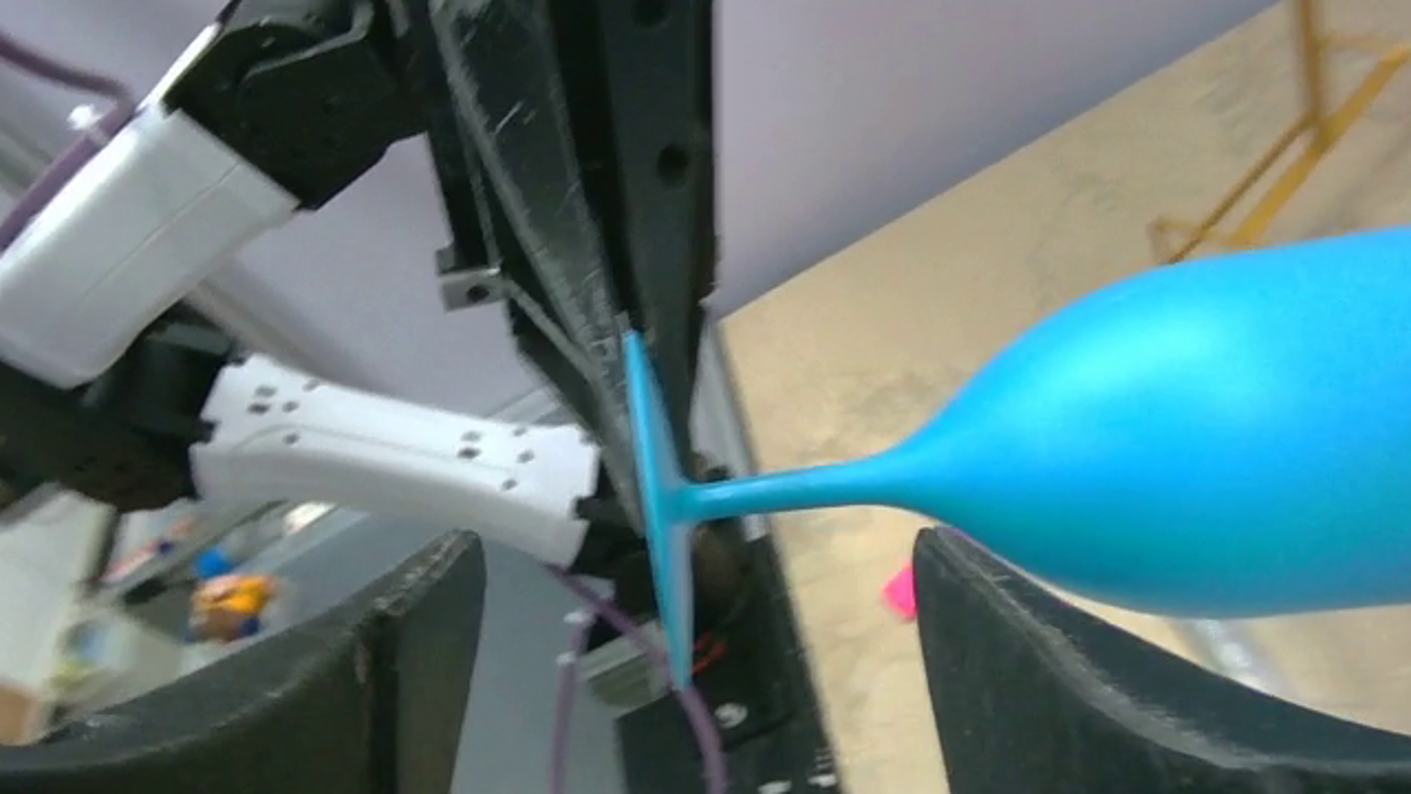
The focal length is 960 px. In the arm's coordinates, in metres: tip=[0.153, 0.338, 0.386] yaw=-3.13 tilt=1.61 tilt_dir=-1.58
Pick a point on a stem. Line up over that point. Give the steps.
Stem: pixel (792, 486)
Spot straight below the gripper: below the picture
Gap right in the picture ≈ -0.001 m
Gap up in the picture ≈ 0.040 m
Picture right, in the arm's axes = (cos(yaw), sin(yaw)) = (cos(-3.13), sin(-3.13)) = (-1.000, -0.012)
Picture up, in the arm's axes = (-sin(yaw), cos(yaw)) = (0.012, -1.000)
Move = gap right * picture right + gap up * picture up = -0.001 * (-1.000, -0.012) + 0.040 * (0.012, -1.000) = (0.001, -0.040) m
Goal = tip + move = (0.153, 0.338) + (0.001, -0.040) = (0.154, 0.298) m
Length of the move = sqrt(0.001^2 + (-0.040)^2) = 0.040 m
Lined up before the move (within 0.02 m)? 0.040 >= 0.02, so no
